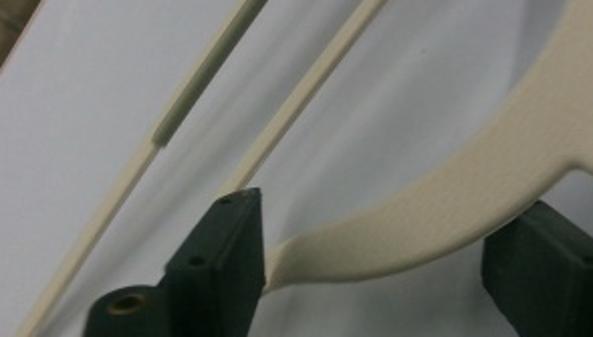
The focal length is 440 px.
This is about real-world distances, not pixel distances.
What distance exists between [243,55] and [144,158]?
0.223 ft

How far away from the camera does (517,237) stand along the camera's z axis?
8.0cm

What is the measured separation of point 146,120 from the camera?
0.236m

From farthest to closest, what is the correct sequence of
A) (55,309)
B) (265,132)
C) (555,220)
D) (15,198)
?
(15,198) > (55,309) > (265,132) > (555,220)

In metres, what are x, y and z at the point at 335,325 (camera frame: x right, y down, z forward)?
(0.012, 0.046, 0.127)

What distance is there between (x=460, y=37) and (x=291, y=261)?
98 mm

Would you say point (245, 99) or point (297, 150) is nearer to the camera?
point (297, 150)

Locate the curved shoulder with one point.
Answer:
(519,140)

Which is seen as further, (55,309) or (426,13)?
(55,309)

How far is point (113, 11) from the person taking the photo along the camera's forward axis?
0.320 metres

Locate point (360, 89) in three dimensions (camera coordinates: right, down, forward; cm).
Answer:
(2.4, -2.9, 16.0)

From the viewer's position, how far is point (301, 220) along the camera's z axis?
0.490 feet

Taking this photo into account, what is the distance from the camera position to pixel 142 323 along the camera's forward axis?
64 millimetres

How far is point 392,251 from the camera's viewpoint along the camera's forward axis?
0.085 metres

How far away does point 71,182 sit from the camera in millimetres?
253

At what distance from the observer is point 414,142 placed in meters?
0.137

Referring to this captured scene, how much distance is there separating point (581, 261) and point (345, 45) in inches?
5.07

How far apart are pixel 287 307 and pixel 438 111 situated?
3.11 inches
